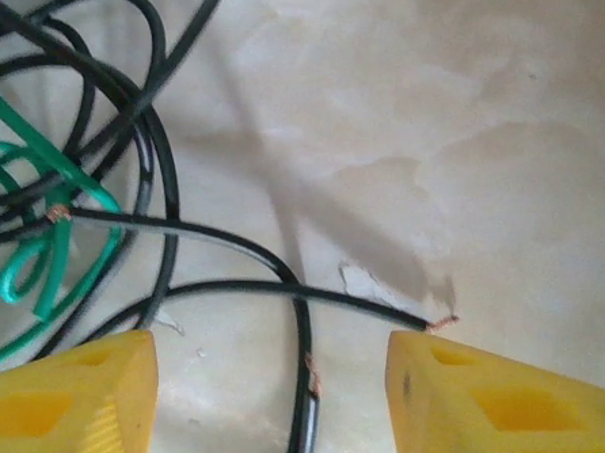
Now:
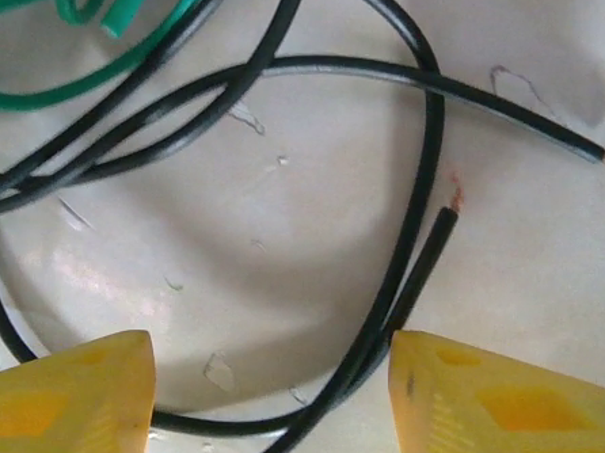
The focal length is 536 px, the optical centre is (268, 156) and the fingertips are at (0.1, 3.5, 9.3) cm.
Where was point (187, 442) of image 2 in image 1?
out of view
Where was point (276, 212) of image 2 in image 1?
[203, 393]
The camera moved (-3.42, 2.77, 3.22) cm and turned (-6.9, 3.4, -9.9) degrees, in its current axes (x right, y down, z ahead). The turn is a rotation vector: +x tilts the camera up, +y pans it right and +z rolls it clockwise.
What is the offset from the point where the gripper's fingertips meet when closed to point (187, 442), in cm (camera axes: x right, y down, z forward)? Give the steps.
Match in image 1: out of view, so can't triangulate
Depth by eye ≈ 11.0 cm
Right of the camera = (x − centre x) × depth ÷ focal length = (187 − 268) × 11.0 ÷ 536 = -1.7 cm
Down from the camera = (y − centre y) × depth ÷ focal length = (442 − 156) × 11.0 ÷ 536 = 5.9 cm
From the fingertips = (right, down, depth) − fingertips = (-1.7, 5.9, 11.0) − (0.1, 3.5, 9.3) = (-1.8, 2.4, 1.7) cm
Is that point where the fingertips would close? no
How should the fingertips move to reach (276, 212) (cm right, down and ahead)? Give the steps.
Match in image 1: (203, 393)
Lens distortion: small
With the camera's turn undone = (203, 393) rotated by (6.9, -3.4, 9.9) degrees = (141, 305)
Disparity in x = 141 − 276 = -135 px
Pixels from centre = 141 − 268 = -127 px
Depth = (focal length × move right − pixels from centre × move ahead) ÷ disparity = (536 × (-3.42) − (-127) × 3.22) ÷ (-135) = (-1833.12 − (-408.94)) ÷ (-135) = -1424.18 ÷ (-135) = 10.5 cm
Right of the camera = (x − centre x) × depth ÷ focal length = (276 − 268) × 10.5 ÷ 536 = 0.2 cm
Down from the camera = (y − centre y) × depth ÷ focal length = (212 − 156) × 10.5 ÷ 536 = 1.1 cm
From the fingertips = (right, down, depth) − fingertips = (0.2, 1.1, 10.5) − (0.1, 3.5, 9.3) = (0.1, -2.4, 1.2) cm
Is that point where the fingertips would close? no
